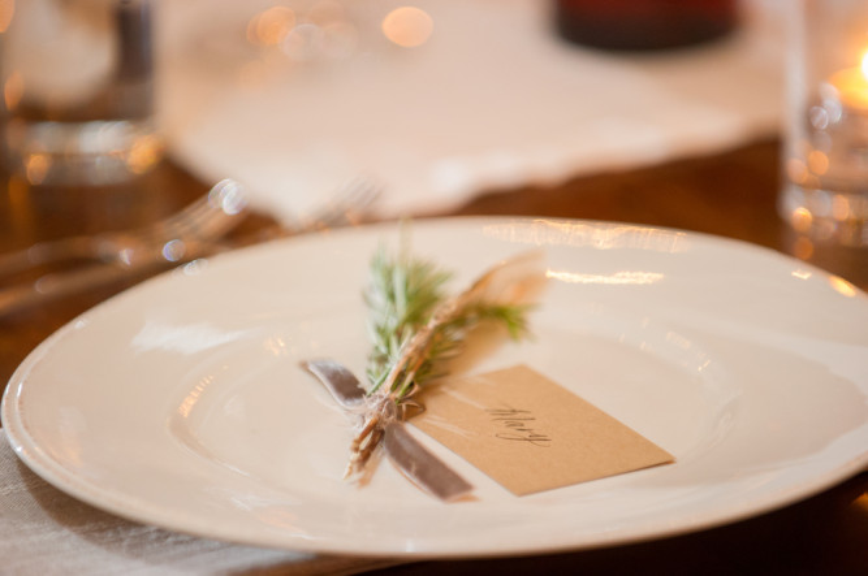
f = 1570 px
**Question:** Checking: how far is the kraft paper place card @ (531, 431) from my camera right now? I need it in m.
**Answer:** Estimated at 0.469 metres.

